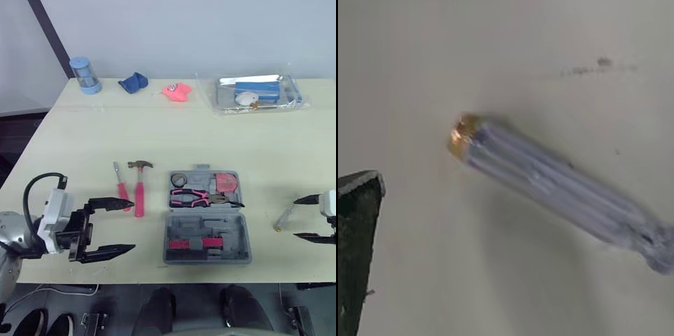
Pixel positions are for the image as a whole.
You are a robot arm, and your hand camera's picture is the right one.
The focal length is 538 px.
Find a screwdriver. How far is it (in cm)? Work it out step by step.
Location: (558, 188)
Edges: (614, 245), (639, 203)
Span in the image = √((639 − 614)² + (245 − 203)²) = 49 px
True span ≈ 1.4 cm
Depth = focal length × true span ÷ span in the image = 538 × 1.4 ÷ 49 = 15.4 cm
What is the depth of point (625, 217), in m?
0.14
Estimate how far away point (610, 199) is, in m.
0.14
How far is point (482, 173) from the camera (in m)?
0.14
